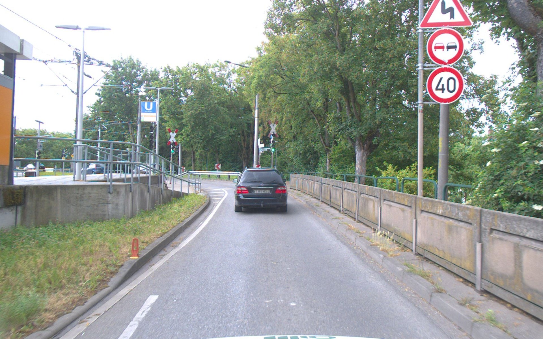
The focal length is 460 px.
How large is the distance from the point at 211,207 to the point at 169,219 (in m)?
5.54

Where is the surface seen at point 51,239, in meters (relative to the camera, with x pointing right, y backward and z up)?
(-3.58, -7.28, -1.11)

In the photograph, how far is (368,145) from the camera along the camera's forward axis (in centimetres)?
2359

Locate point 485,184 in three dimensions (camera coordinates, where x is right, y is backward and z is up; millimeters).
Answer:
(4503, -9824, -359)

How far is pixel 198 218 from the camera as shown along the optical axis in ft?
42.8

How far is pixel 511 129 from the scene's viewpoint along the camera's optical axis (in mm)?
9116

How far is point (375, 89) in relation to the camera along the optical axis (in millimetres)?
21094

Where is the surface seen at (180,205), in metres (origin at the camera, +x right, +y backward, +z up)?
(-3.02, -14.48, -1.18)

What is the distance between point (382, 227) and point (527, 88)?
3.86m

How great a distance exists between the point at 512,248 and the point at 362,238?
4.36m

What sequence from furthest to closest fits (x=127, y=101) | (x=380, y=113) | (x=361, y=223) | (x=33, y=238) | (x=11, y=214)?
(x=127, y=101) > (x=380, y=113) > (x=361, y=223) > (x=11, y=214) > (x=33, y=238)

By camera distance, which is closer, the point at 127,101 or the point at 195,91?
the point at 195,91

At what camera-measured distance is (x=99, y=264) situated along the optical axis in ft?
20.7

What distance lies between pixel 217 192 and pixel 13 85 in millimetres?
18077

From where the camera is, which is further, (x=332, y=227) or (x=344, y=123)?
(x=344, y=123)

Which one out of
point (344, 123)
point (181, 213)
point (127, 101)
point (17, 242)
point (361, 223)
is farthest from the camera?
point (127, 101)

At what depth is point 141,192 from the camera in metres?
11.8

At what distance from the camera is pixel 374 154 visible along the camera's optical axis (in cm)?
2818

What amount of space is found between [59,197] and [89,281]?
428 centimetres

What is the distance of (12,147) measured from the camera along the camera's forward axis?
857 centimetres

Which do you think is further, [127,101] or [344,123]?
[127,101]

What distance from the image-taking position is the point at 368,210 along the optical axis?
10718 millimetres

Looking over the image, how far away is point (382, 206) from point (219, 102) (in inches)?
1712
